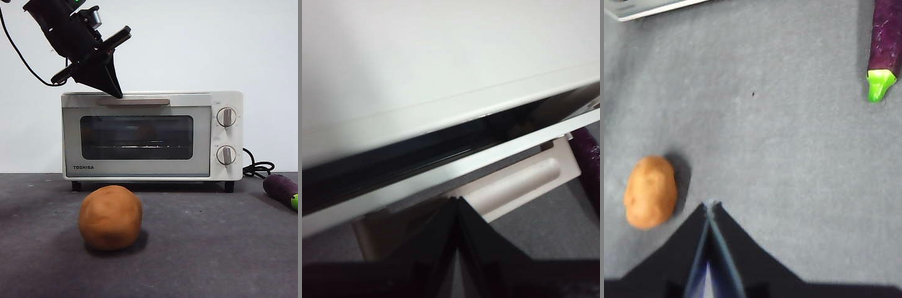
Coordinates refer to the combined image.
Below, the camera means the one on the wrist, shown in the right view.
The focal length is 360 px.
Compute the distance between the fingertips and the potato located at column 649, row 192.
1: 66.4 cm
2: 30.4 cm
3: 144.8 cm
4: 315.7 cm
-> 2
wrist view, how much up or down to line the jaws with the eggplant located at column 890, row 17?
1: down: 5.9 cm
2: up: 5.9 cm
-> 2
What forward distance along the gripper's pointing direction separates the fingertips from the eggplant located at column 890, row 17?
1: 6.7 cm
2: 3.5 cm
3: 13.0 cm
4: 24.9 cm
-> 4
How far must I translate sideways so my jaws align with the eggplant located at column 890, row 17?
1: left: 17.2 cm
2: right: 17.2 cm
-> 2
